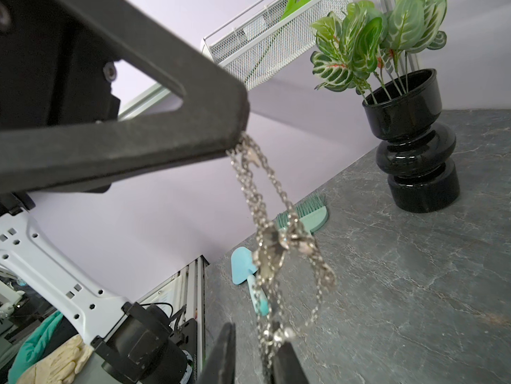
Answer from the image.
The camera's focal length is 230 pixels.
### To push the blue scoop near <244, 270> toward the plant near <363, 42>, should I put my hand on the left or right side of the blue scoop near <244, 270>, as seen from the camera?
left

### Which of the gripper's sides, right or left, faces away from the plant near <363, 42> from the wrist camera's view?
left

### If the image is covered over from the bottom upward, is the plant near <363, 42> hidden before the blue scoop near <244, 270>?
no

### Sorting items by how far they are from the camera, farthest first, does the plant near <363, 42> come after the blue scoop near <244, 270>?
yes

